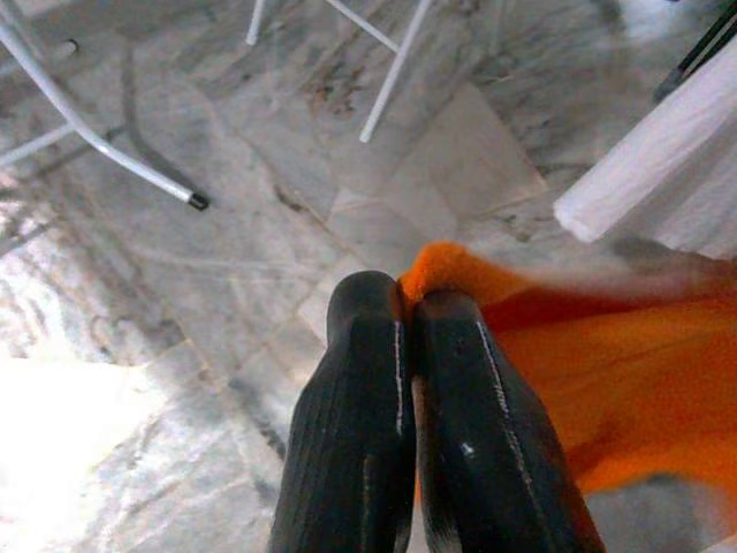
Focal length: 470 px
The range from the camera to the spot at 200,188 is 88 centimetres.
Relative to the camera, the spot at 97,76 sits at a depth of 100 centimetres.
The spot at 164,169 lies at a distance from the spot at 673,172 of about 84 centimetres.
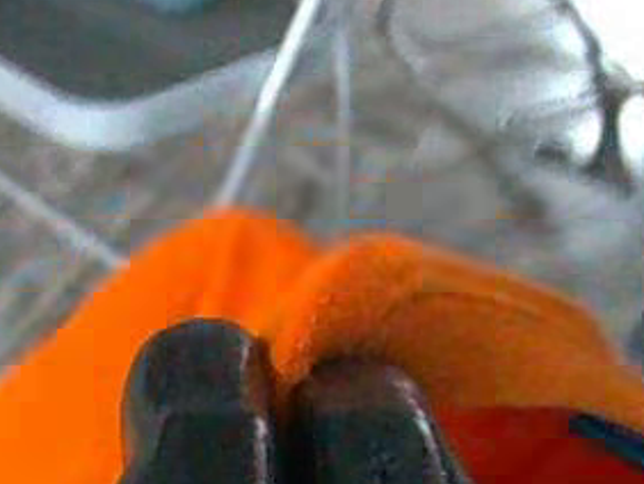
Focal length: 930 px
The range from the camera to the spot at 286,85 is 91 centimetres.
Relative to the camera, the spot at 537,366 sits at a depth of 11 centimetres.
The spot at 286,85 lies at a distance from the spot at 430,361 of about 83 centimetres.
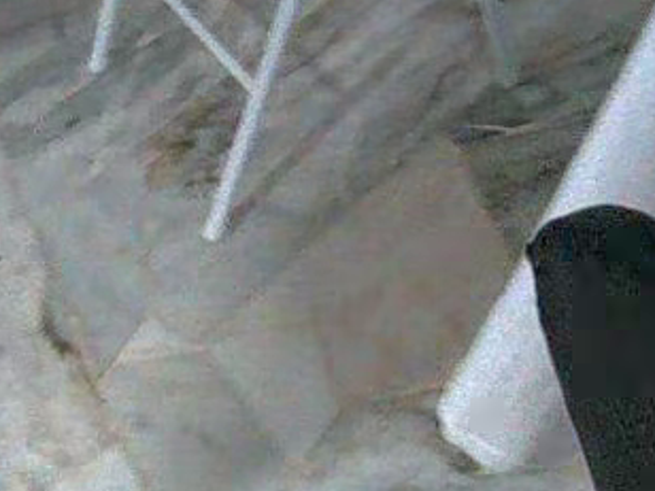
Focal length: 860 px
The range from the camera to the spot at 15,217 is 104 centimetres.
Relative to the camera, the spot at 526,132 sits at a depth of 102 centimetres.
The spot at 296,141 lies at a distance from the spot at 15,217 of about 36 centimetres.
